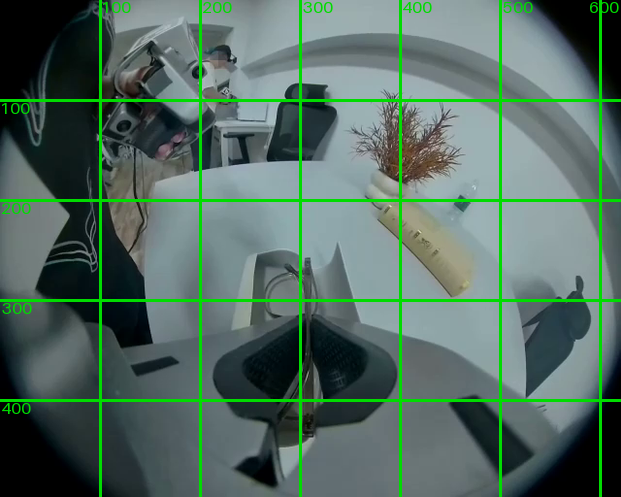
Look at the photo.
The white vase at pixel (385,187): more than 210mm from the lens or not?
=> Yes.
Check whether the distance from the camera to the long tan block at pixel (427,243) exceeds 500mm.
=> No.
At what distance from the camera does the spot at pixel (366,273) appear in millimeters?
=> I'd estimate 201mm.
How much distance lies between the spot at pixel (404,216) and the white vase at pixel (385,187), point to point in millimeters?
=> I get 96mm.
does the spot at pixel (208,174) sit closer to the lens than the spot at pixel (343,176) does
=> Yes.
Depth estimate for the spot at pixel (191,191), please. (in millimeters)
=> That's 239mm.
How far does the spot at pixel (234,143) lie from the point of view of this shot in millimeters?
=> Somewhere near 1694mm.
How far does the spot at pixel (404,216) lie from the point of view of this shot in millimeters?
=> Roughly 262mm from the viewpoint.
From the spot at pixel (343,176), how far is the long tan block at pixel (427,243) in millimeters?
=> That's roughly 352mm.
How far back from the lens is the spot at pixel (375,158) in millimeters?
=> Its depth is about 327mm.
